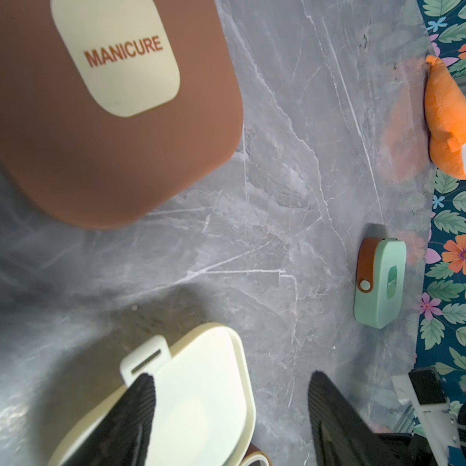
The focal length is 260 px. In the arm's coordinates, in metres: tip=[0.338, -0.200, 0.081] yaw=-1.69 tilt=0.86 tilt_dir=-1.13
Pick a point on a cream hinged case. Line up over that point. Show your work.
Cream hinged case: pixel (194, 406)
Spot straight below the gripper: (151, 331)
Gap right in the picture ≈ 0.021 m
Gap up in the picture ≈ -0.045 m
Picture right, in the arm's axes = (cos(yaw), sin(yaw)) = (cos(-1.69), sin(-1.69)) = (-0.119, -0.993)
Picture up, in the arm's axes = (-sin(yaw), cos(yaw)) = (0.993, -0.119)
Move = gap right × picture right + gap up × picture up = 0.021 × (-0.119, -0.993) + (-0.045) × (0.993, -0.119) = (-0.047, -0.015) m
Goal = tip + move = (0.338, -0.200) + (-0.047, -0.015) = (0.291, -0.215) m
Distance to move = √((-0.047)² + (-0.015)²) = 0.049 m
Lined up before moving (within 0.02 m)? 0.049 ≥ 0.02, so no
